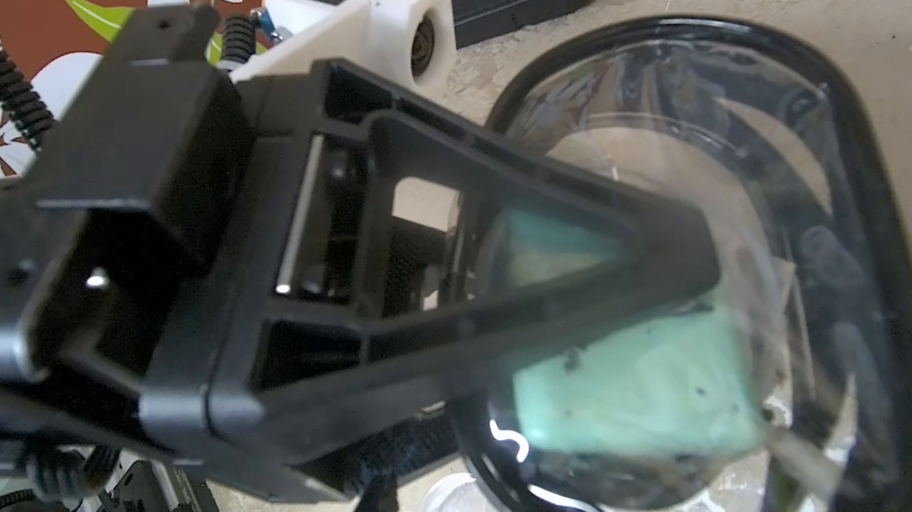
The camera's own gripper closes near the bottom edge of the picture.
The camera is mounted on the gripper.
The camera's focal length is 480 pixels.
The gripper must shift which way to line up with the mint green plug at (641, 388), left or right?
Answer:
Right
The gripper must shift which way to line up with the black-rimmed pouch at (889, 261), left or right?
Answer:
Right
